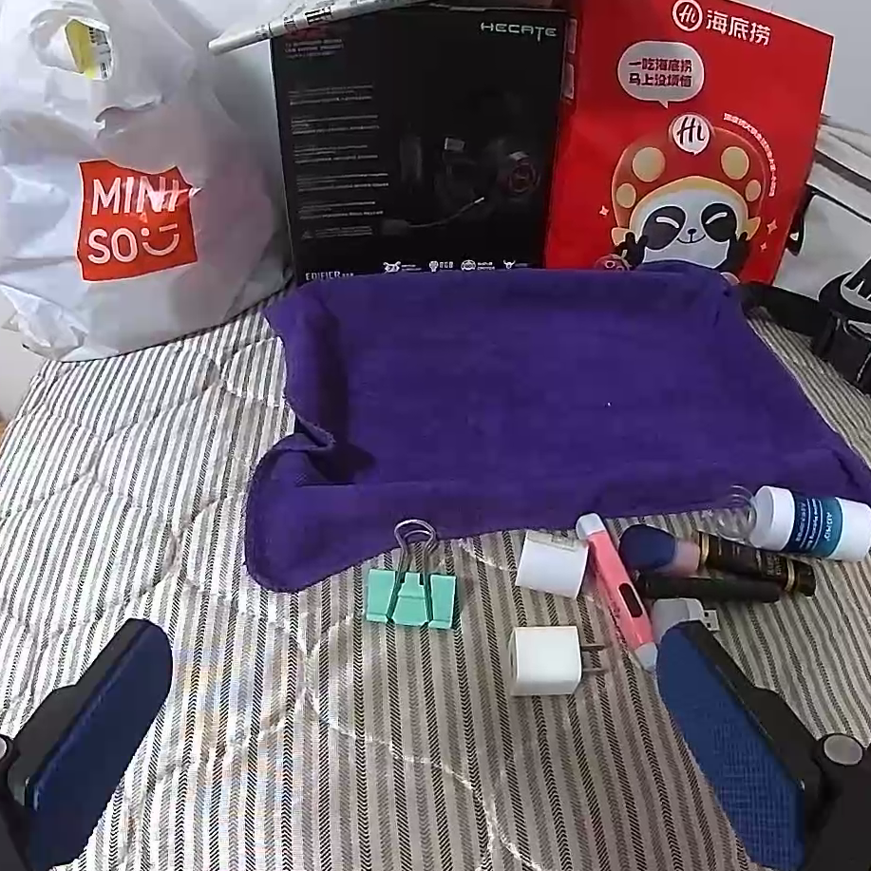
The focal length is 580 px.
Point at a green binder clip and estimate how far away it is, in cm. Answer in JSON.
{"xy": [401, 597], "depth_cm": 27.1}
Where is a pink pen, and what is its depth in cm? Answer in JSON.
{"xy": [616, 589], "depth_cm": 26.4}
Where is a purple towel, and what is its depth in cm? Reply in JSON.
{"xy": [469, 405], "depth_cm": 36.8}
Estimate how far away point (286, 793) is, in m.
0.21
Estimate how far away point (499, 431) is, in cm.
35.1
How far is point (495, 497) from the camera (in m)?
0.28
